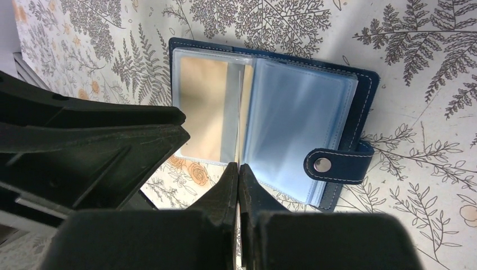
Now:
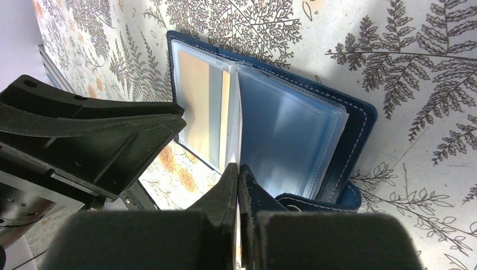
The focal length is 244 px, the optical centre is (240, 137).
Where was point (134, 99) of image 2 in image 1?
[140, 98]
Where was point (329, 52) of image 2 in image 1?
[356, 35]
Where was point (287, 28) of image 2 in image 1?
[317, 17]
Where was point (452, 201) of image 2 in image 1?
[462, 147]
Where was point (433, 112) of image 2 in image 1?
[445, 76]
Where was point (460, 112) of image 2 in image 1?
[466, 73]
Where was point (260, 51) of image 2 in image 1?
[289, 39]
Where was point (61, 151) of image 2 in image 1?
moved
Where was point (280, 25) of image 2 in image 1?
[311, 15]
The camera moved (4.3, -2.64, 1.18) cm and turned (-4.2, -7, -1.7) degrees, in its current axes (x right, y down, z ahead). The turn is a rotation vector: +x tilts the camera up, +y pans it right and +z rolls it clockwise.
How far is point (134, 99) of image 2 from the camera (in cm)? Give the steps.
Same point in image 1: (140, 98)
Lens distortion: small
With the camera's turn undone = (140, 98) rotated by (4.2, 7, 1.7) degrees = (174, 79)
Disparity in x = 174 - 134 = 40 px
Pixels from centre = 174 - 240 = -66 px
Depth = (focal length · move right - pixels from centre · move ahead) / disparity = (244 · 4.3 - (-66) · 1.18) / 40 = (1049.2 - (-77.88)) / 40 = 1127.08 / 40 = 28.2 cm
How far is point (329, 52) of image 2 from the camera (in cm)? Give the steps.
Same point in image 1: (356, 35)
Lens distortion: small
With the camera's turn undone = (356, 35) rotated by (4.2, 7, 1.7) degrees = (404, 9)
Disparity in x = 404 - 329 = 75 px
Pixels from centre = 404 - 240 = 164 px
Depth = (focal length · move right - pixels from centre · move ahead) / disparity = (244 · 4.3 - 164 · 1.18) / 75 = (1049.2 - 193.52) / 75 = 855.68 / 75 = 11.4 cm
